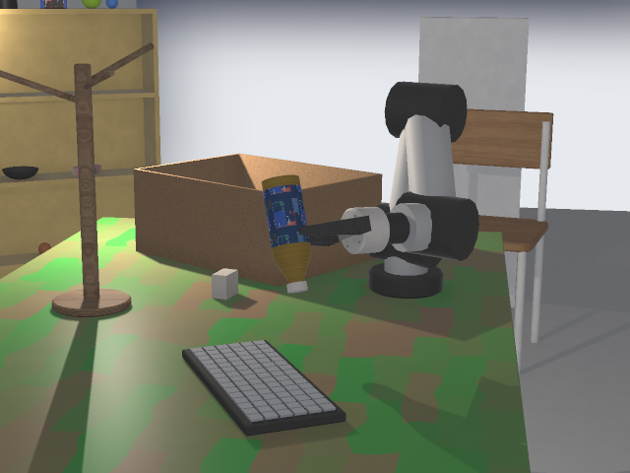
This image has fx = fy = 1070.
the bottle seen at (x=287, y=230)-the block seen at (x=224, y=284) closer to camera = bottle
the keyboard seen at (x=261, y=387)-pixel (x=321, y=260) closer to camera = keyboard seen at (x=261, y=387)
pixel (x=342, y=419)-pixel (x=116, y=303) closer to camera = pixel (x=342, y=419)
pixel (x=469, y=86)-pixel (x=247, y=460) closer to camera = pixel (x=247, y=460)
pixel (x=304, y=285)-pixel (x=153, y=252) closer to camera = pixel (x=304, y=285)
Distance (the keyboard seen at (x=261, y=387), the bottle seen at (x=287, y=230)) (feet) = 1
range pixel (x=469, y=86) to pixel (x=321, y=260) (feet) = 8
